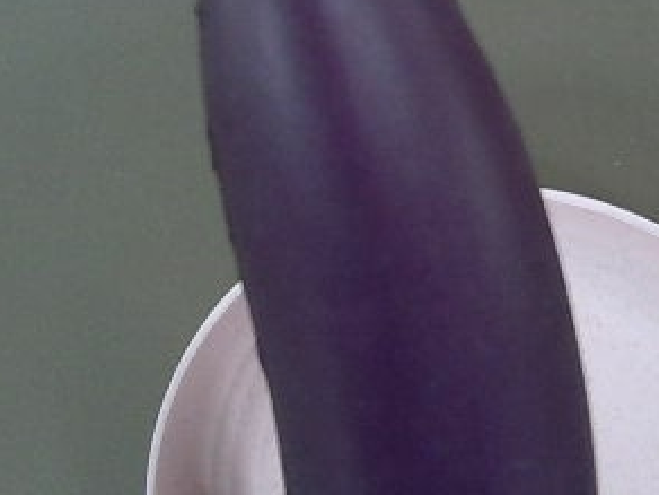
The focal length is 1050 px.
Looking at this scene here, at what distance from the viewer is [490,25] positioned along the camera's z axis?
29.9 cm

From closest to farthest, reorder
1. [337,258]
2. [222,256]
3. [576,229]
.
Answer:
[337,258]
[576,229]
[222,256]

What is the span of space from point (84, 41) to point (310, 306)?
228 mm

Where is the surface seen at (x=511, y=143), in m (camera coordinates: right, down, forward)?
(0.022, -0.013, 0.127)

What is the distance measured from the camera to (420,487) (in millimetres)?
120

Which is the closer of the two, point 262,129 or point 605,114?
point 262,129

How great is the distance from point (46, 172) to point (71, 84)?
0.030m

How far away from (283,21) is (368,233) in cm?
2.7

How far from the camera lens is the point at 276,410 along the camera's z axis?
0.438 ft

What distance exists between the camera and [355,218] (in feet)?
0.385

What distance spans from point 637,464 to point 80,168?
0.633 ft

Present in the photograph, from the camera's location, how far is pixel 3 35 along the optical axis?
1.083 ft

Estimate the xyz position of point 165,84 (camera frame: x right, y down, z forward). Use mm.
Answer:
(-50, -50, 323)

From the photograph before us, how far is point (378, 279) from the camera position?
11.8cm

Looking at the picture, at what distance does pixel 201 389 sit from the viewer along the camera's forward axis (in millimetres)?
313

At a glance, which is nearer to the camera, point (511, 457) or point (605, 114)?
point (511, 457)

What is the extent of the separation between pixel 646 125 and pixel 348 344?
0.664 ft

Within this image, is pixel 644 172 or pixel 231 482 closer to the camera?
pixel 644 172

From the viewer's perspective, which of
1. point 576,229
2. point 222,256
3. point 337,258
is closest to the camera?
point 337,258

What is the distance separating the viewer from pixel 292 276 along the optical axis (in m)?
0.122

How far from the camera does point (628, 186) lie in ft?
0.984

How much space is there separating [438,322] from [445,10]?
0.129 feet

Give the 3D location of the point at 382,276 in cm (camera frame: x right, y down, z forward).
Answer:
(0.6, 0.3, 11.7)
